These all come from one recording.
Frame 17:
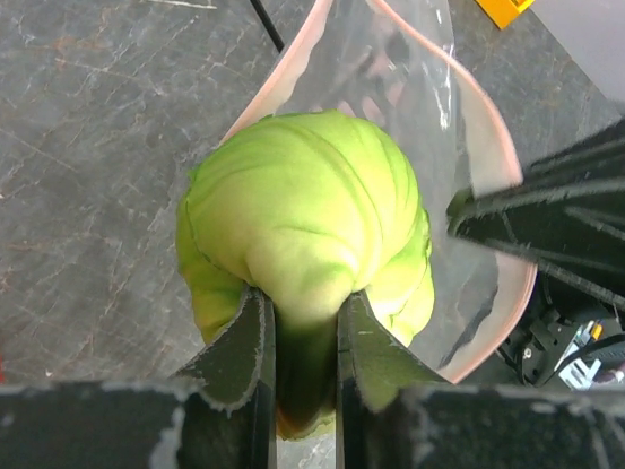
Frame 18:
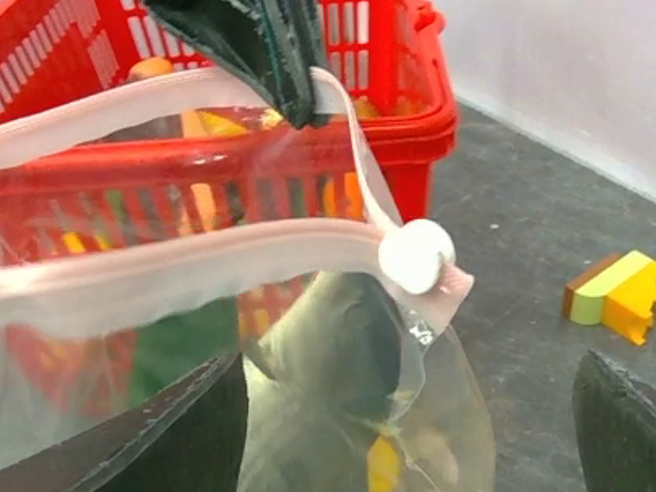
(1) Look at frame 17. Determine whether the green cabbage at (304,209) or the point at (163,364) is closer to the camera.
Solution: The green cabbage at (304,209)
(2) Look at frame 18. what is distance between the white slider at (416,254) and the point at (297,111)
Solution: 9 cm
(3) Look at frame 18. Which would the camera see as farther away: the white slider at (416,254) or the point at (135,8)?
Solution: The point at (135,8)
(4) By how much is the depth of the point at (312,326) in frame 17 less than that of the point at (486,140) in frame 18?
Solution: 69 cm
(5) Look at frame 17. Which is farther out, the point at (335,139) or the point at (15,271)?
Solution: The point at (15,271)
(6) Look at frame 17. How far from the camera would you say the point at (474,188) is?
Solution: 16 cm
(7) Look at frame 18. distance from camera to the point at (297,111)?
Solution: 23 cm
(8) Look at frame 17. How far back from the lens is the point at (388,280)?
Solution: 15 cm
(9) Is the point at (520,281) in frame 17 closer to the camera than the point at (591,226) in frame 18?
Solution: Yes
